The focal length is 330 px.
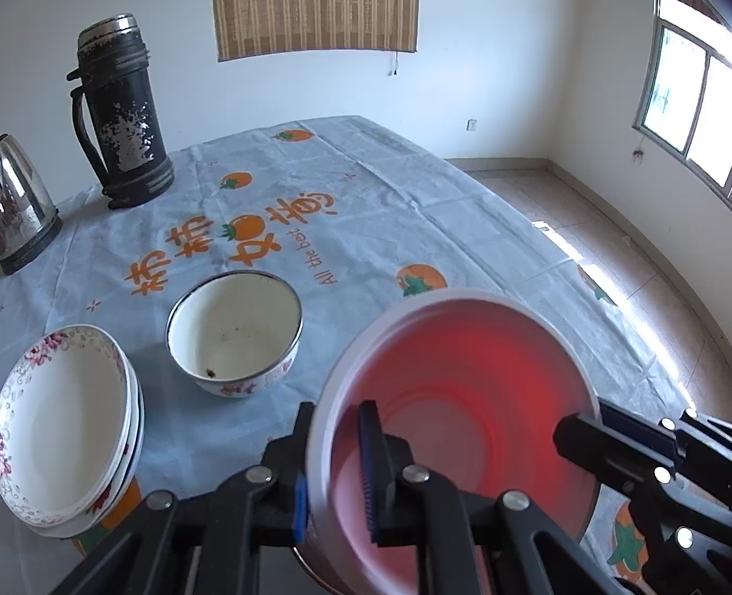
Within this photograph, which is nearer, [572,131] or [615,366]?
[615,366]

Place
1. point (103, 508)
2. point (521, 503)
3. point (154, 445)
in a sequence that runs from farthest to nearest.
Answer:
point (154, 445) → point (103, 508) → point (521, 503)

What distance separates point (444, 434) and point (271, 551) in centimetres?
13.8

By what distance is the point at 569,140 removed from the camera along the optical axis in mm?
2567

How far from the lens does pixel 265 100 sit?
4.979ft

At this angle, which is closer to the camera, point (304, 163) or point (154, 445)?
point (154, 445)

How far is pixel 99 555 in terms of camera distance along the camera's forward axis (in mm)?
34

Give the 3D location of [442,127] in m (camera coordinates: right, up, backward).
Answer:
(0.587, 1.272, -2.169)

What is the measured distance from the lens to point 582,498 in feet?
0.299

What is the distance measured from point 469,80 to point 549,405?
2.581m

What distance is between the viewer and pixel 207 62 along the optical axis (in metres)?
1.203

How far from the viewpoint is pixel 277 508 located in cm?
6.5

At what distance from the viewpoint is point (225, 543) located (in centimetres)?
4.7

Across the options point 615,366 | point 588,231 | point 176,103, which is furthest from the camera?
point 588,231

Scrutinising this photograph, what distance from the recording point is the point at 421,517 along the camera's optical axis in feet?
0.203

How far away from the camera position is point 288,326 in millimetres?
250

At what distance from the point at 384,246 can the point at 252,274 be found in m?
0.167

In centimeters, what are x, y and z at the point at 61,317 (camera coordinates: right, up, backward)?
(-36.2, -1.3, -26.5)

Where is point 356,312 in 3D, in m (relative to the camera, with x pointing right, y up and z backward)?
(-0.009, -0.014, -0.302)

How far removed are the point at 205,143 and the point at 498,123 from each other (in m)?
2.551

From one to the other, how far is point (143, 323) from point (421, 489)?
1.022 feet

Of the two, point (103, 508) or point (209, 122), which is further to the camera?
point (209, 122)

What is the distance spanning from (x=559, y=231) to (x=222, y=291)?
97.23 inches
